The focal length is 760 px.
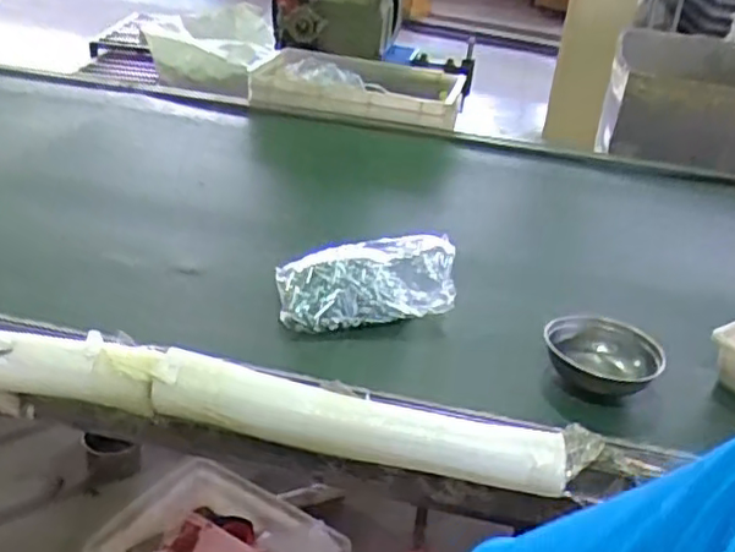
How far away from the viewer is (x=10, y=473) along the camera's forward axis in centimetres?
198.8

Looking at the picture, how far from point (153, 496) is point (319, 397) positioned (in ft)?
3.64

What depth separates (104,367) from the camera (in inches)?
36.89

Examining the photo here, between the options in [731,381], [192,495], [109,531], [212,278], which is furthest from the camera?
[192,495]

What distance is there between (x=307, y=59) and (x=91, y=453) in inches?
50.87

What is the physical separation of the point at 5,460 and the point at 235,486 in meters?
0.59

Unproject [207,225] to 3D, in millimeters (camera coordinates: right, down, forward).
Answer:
(-293, -92, 1387)

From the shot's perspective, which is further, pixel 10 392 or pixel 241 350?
pixel 241 350

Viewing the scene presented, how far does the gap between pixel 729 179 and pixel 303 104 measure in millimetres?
1152

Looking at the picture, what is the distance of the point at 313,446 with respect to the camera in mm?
913

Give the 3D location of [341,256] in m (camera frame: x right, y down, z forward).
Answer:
(-0.039, -0.029, 1.140)

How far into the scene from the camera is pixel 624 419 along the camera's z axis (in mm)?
975

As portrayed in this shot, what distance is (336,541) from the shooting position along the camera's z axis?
5.778 feet

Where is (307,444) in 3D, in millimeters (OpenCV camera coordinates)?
(-72, 203, 914)

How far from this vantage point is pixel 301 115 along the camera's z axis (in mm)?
2128

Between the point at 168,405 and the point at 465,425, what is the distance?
1.183 feet

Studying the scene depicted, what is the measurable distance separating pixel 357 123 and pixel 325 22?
1.856 ft

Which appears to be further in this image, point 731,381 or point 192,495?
point 192,495

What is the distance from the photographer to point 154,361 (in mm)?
945

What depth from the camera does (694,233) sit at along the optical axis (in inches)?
72.45

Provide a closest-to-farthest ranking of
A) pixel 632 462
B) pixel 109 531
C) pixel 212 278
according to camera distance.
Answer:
pixel 632 462, pixel 212 278, pixel 109 531

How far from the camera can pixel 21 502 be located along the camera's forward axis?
6.627 feet

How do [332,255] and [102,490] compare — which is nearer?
[332,255]
